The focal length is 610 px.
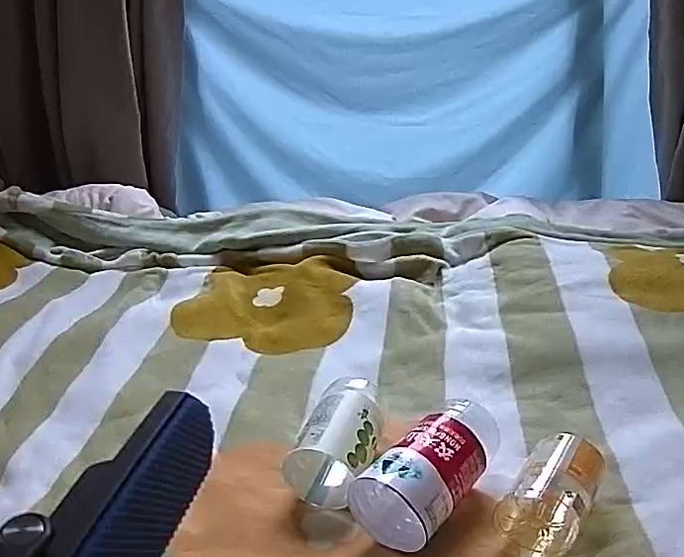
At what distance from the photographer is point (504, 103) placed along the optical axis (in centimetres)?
127.2

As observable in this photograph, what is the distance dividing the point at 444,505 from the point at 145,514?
1.045ft

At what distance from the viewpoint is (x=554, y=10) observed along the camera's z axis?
1204mm

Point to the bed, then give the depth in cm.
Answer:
[657, 343], 55.5 cm

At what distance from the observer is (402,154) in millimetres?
1315

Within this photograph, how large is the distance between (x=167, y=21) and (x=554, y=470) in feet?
4.111

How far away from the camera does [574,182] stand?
1333 mm

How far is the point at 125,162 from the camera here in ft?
4.205

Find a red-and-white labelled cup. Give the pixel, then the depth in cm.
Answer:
(427, 475), 38.1 cm

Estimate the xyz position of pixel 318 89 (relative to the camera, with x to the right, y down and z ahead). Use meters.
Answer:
(-0.059, -0.412, 1.298)

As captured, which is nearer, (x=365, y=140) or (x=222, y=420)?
(x=222, y=420)

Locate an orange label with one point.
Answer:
(553, 485)

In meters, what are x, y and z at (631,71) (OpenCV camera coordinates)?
(0.666, -0.483, 1.245)

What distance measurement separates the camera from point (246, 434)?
528mm

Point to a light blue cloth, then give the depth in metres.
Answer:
[411, 67], 1.257 metres

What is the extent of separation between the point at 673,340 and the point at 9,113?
56.86 inches

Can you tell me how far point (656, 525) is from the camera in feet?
1.176

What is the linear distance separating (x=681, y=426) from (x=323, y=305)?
1.414 ft

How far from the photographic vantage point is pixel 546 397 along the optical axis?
531mm

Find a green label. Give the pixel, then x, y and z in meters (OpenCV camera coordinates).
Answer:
(333, 442), at (-0.009, 0.120, 0.438)

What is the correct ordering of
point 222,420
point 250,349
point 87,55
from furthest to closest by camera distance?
point 87,55 > point 250,349 > point 222,420

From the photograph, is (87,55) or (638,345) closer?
(638,345)
